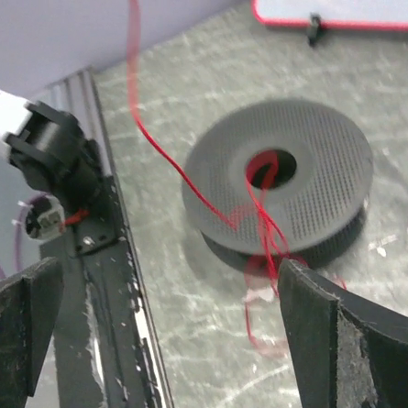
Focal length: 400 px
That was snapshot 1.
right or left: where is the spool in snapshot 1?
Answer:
Right
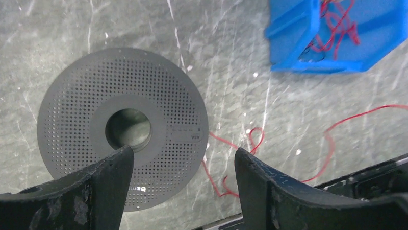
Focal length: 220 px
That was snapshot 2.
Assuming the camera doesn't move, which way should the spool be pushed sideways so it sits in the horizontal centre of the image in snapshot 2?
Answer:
Right
